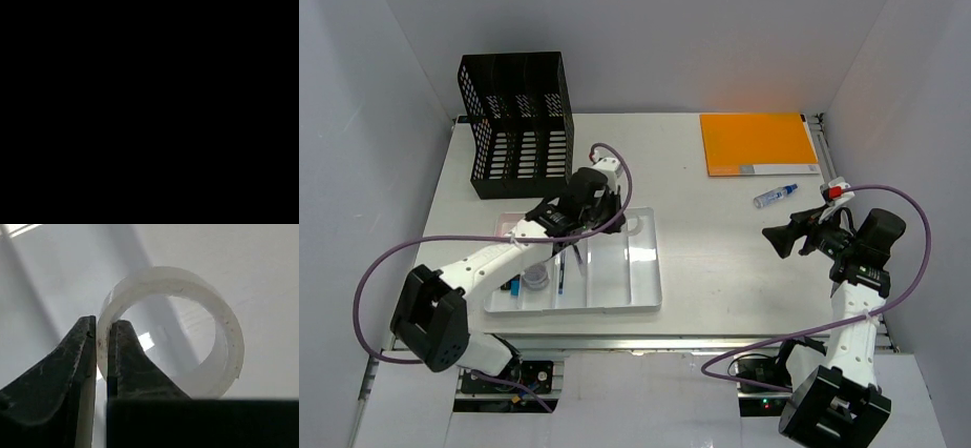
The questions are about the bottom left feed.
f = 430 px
how far away is point (x=127, y=359) from the camera in this shot
(A) 0.049 m (B) 0.023 m (C) 0.104 m
(C) 0.104 m
Distance from camera to point (x=296, y=373) minus distance to point (x=126, y=269): what is it?
(A) 0.031 m (B) 0.063 m
(B) 0.063 m
what depth is point (x=49, y=271) at
(A) 0.273 m (B) 0.124 m (C) 1.322 m (D) 0.601 m
(A) 0.273 m
Depth estimate for point (x=226, y=333), please.
(A) 0.074 m (B) 0.161 m
(B) 0.161 m
Which sits closer to the camera, point (x=36, y=298) or point (x=98, y=350), in this frame?
(A) point (x=36, y=298) (B) point (x=98, y=350)
(B) point (x=98, y=350)
What is the direct line distance between point (x=98, y=350) and point (x=127, y=359)?
(A) 0.020 m (B) 0.062 m (C) 0.035 m (D) 0.109 m
(C) 0.035 m
